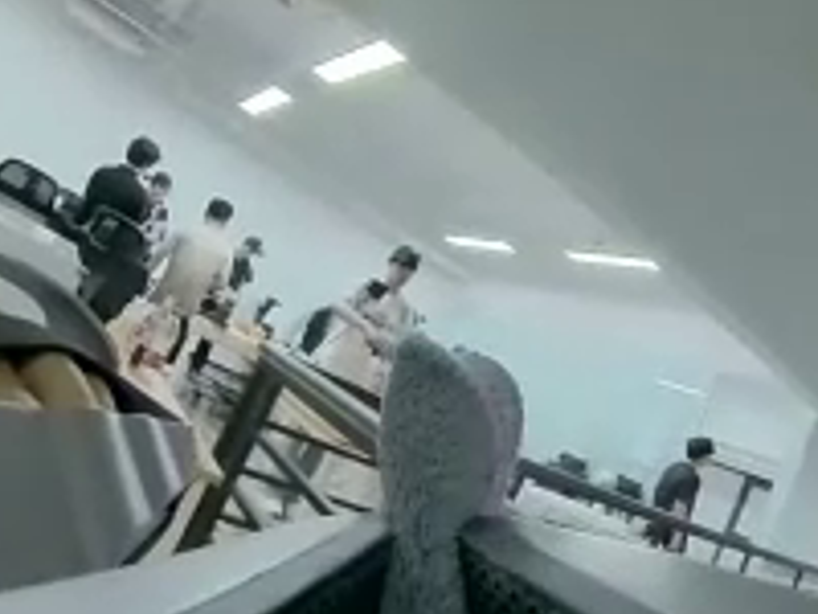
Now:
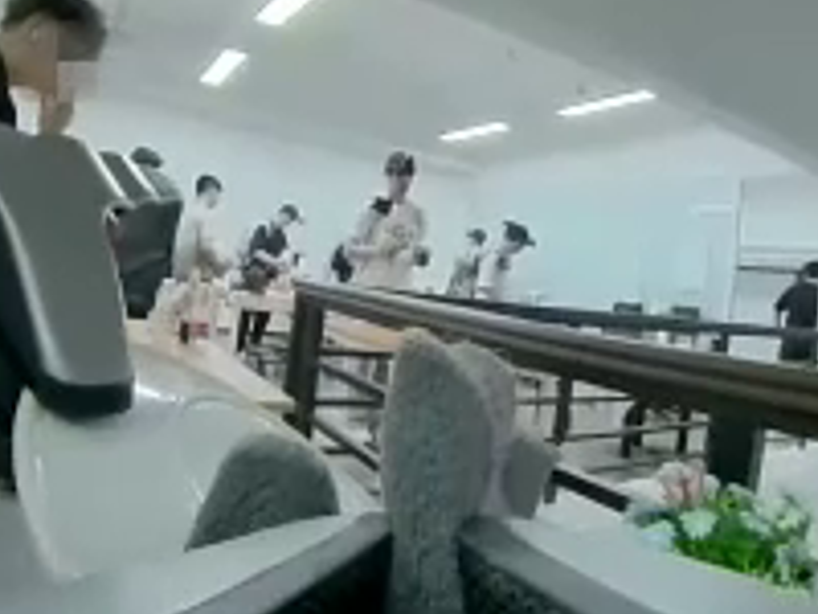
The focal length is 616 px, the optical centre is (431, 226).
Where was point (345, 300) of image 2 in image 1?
[298, 381]
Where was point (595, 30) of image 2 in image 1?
[629, 198]
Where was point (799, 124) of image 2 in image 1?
[793, 343]
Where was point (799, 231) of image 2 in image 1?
[761, 438]
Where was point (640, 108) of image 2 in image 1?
[642, 275]
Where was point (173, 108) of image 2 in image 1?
[207, 123]
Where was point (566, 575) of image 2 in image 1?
on the gripper
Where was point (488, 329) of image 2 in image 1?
hidden
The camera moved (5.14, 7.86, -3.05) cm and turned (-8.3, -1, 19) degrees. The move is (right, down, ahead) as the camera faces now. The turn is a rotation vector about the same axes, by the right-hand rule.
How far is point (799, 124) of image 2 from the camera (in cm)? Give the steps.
Same point in image 1: (793, 343)
Lens distortion: too large to triangulate
Depth by eye: about 360.8 cm
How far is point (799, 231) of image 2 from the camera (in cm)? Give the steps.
Same point in image 1: (761, 438)
Lens distortion: too large to triangulate
Depth by eye: about 490.6 cm
